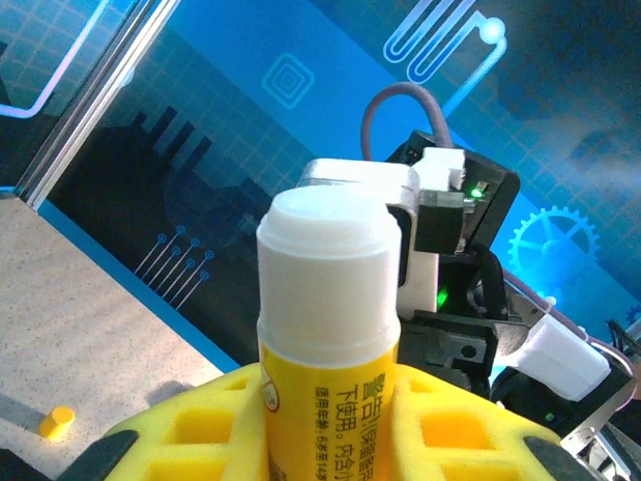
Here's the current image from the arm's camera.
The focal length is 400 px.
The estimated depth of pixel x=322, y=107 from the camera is 71.6 centimeters.
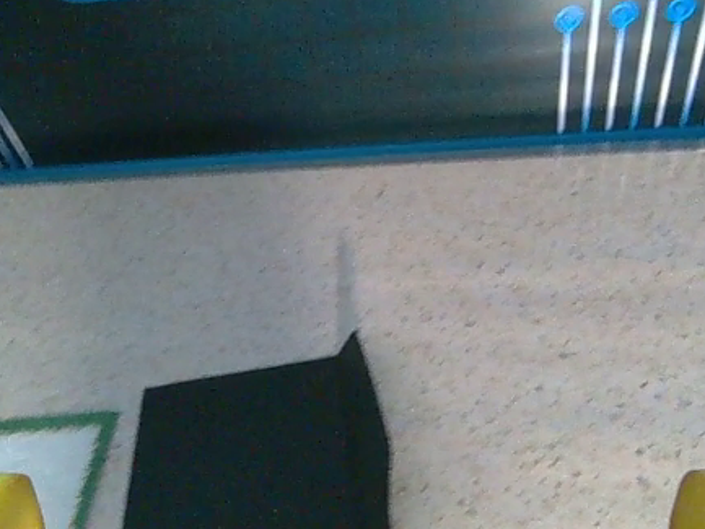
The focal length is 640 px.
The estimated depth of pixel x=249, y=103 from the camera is 54.4 centimeters.
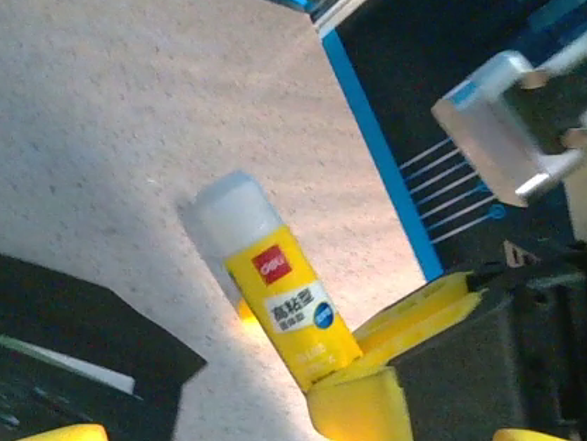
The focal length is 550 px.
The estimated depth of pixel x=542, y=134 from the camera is 15.0 centimeters.
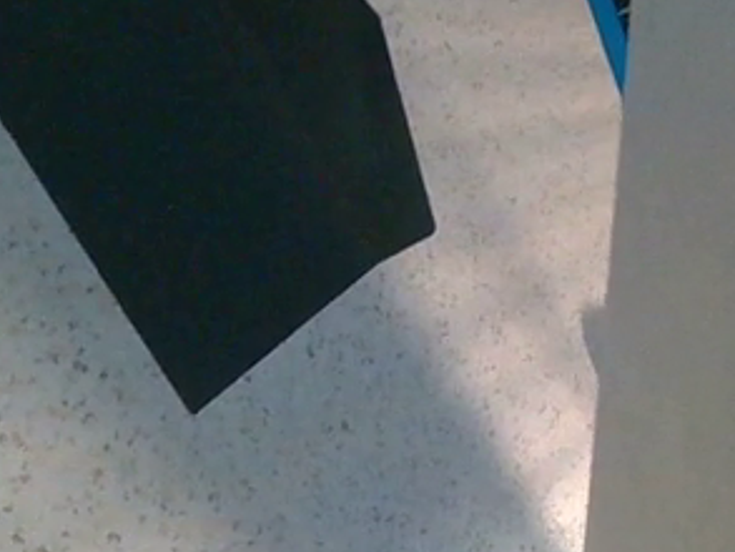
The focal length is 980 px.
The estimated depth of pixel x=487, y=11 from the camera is 57.6 centimeters.
